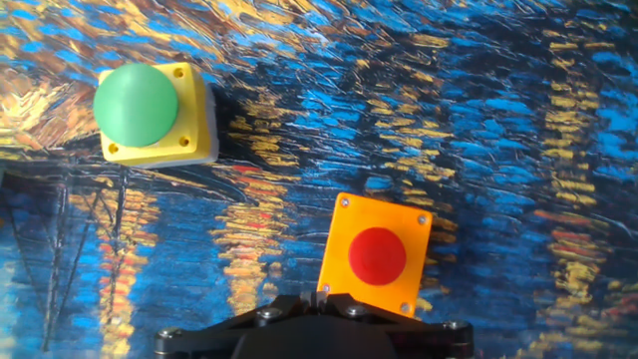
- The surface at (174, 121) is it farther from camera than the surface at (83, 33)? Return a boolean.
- False
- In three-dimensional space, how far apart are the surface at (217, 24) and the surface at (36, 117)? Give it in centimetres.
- I get 18.3 cm.
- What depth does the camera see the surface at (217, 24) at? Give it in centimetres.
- It's roughly 41.2 cm from the lens.
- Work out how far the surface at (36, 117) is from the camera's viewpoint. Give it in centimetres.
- Estimated at 40.7 cm.
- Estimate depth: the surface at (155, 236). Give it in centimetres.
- That's 39.6 cm.
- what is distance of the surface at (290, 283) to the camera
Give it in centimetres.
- Its depth is about 39.0 cm.
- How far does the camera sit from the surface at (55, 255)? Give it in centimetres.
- Maybe 39.6 cm.
